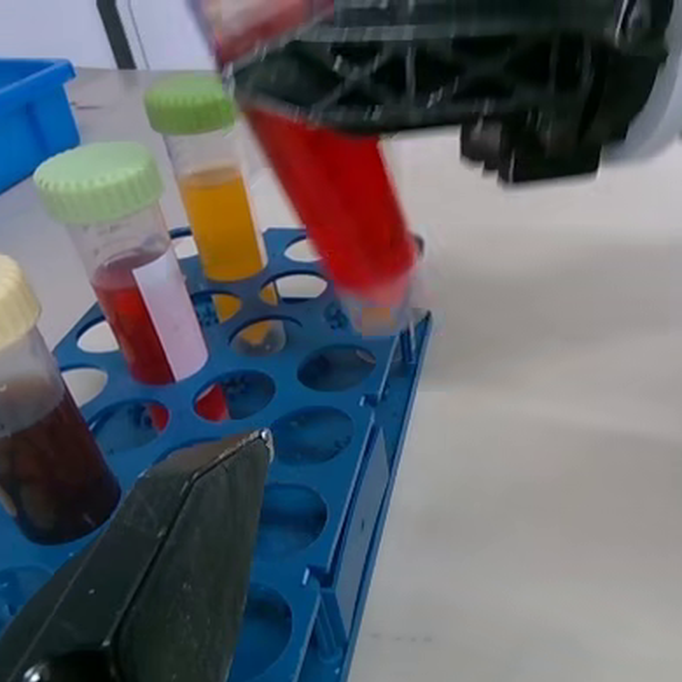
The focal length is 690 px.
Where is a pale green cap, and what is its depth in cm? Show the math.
Pixel: (98, 182)
Opposite edges: (42, 201), (153, 164)
Apparent size = sqrt((153 - 42)**2 + (201 - 164)**2) = 117 px
Actual size ~ 3.3 cm
Depth = focal length * actual size / apparent size = 690 * 3.3 / 117 = 19.5 cm
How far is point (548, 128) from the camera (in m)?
0.169
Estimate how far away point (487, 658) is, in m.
0.206
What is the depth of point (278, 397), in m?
0.232
